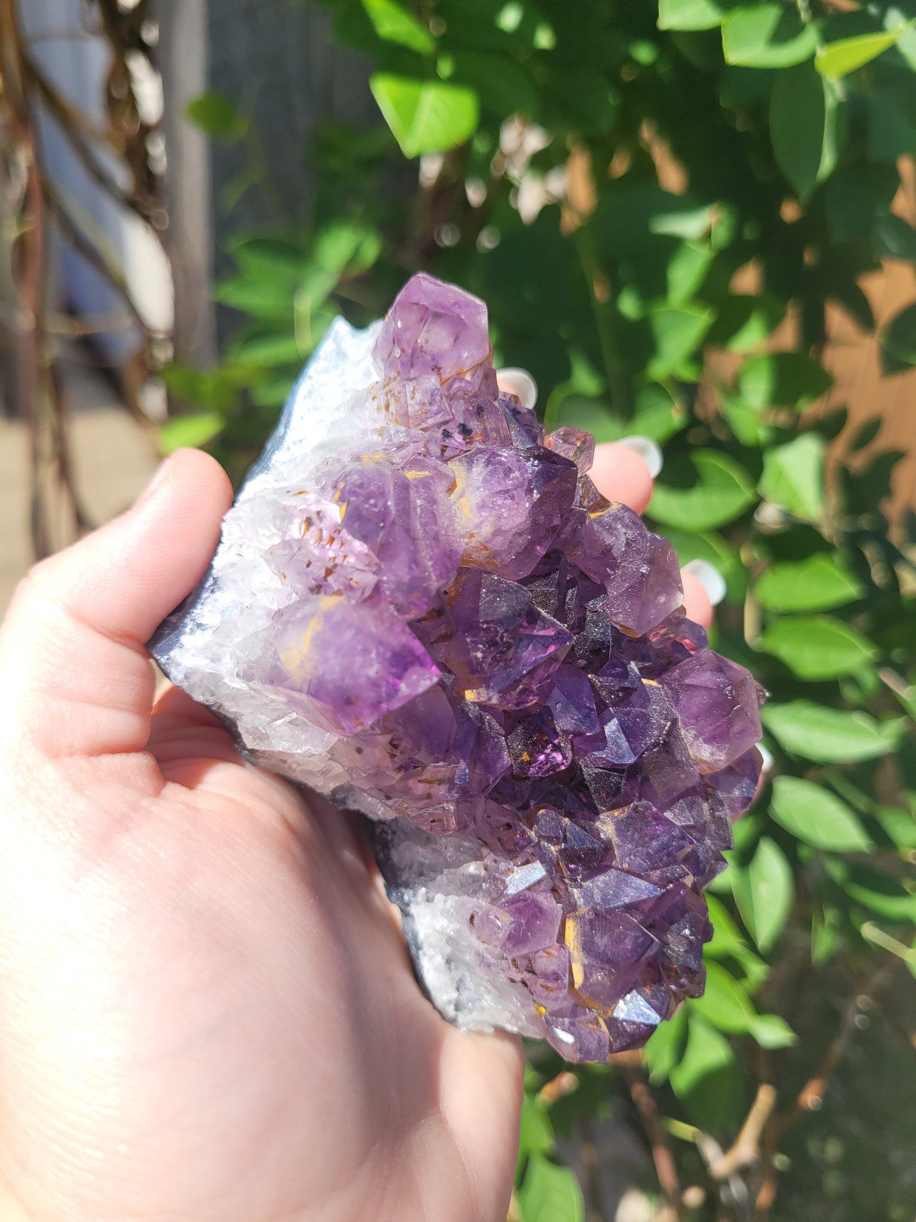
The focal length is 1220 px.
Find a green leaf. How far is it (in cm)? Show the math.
Position in the image: (831, 732)
Edges: (764, 722), (898, 742)
Apparent size = √((898 − 764)² + (742 − 722)²) = 135 px
Real size ≈ 3.0 cm
Depth = focal length × real size / apparent size = 1220 × 3.0 / 135 = 27.1 cm
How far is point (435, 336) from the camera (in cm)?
22.1
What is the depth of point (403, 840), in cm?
24.4
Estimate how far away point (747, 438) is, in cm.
27.9
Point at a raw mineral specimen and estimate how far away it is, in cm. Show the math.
Position in the image: (482, 678)
Edges: (317, 354), (653, 1027)
Apparent size = √((653 − 317)² + (1027 − 354)²) = 752 px
Real size ≈ 13.5 cm
Depth = focal length × real size / apparent size = 1220 × 13.5 / 752 = 21.9 cm
